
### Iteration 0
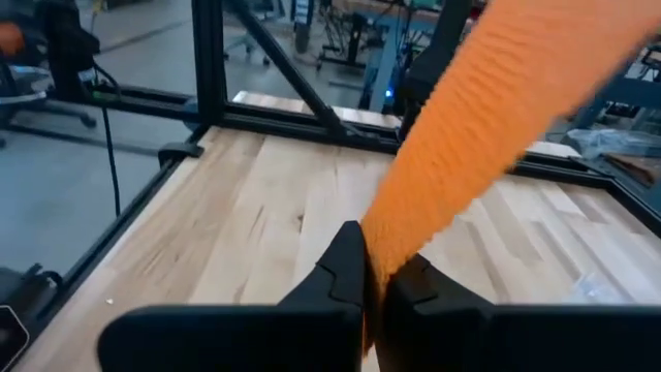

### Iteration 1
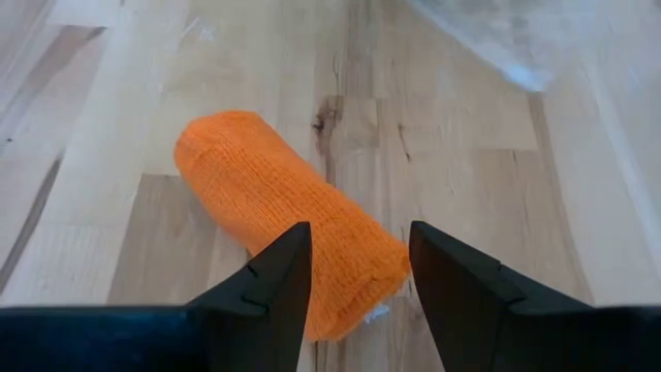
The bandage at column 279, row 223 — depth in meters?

0.13

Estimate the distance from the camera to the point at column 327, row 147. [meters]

0.19

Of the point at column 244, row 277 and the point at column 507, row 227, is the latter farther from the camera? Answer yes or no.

yes

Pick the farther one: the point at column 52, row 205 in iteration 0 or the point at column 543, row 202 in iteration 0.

point at column 52, row 205 in iteration 0

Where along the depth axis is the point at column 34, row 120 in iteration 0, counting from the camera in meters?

1.75

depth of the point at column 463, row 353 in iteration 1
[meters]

0.07

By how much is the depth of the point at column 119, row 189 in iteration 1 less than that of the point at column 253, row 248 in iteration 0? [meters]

0.19

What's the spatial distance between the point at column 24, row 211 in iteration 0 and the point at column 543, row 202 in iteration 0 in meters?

1.68

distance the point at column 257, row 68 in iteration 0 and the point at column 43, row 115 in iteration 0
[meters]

1.67

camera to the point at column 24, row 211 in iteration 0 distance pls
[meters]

1.27

